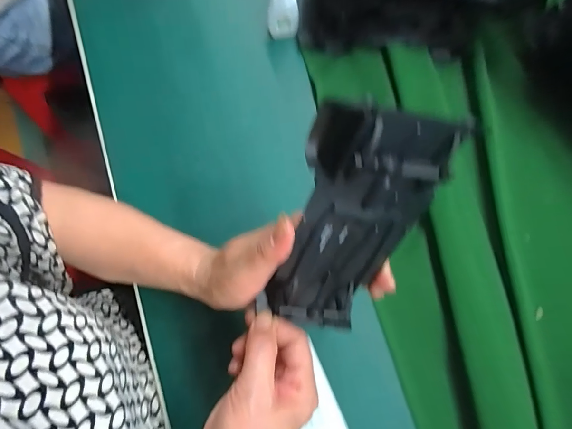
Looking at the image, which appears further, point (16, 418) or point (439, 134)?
point (16, 418)

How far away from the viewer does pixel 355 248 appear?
0.210m

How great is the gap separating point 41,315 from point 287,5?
0.378 meters

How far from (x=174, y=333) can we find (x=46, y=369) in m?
0.139

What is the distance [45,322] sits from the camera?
0.221 meters

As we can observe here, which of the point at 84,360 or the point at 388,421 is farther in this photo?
the point at 388,421

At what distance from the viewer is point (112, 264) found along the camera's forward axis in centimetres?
29.5

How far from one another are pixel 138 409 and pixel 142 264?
0.107 metres

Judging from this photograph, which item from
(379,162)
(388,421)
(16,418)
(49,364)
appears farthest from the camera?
(388,421)

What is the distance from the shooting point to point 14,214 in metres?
0.272

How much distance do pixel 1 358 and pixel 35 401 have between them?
0.032m

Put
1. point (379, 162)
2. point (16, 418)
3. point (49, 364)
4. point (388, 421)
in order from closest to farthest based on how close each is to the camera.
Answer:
1. point (379, 162)
2. point (16, 418)
3. point (49, 364)
4. point (388, 421)

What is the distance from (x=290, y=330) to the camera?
0.827 ft

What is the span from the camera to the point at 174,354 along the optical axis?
13.22 inches

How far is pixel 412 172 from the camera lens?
157 millimetres

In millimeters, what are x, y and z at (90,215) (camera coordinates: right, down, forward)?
(-169, 1, 297)

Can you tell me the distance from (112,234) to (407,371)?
0.300 meters

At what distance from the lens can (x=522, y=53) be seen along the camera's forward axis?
0.393 metres

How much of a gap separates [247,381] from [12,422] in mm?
126

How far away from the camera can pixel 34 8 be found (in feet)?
1.948

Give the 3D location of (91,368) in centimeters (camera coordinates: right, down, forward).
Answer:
(-12.9, 10.2, 22.7)

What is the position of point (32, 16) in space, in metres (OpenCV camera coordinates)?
(-0.442, -0.345, 0.599)
